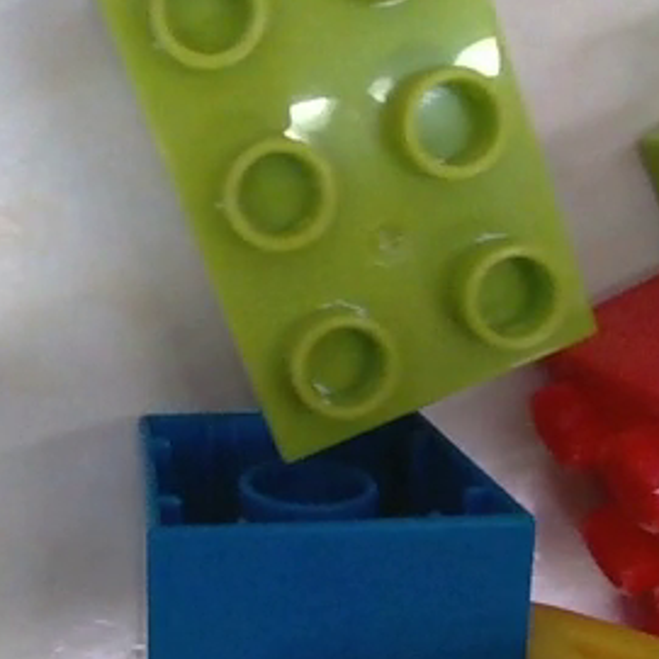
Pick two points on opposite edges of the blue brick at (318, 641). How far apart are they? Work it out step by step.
Real size ~ 3.1 cm
Opposite edges: (149, 641), (526, 641)
Apparent size = 526 - 149 = 377 px
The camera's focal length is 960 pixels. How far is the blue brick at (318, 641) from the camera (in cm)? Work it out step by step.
Depth = focal length * real size / apparent size = 960 * 3.1 / 377 = 7.9 cm
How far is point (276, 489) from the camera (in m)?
0.09
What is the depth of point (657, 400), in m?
0.09
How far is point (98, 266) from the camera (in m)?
0.10
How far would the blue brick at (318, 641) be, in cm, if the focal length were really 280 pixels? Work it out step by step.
Depth = focal length * real size / apparent size = 280 * 3.1 / 377 = 2.3 cm
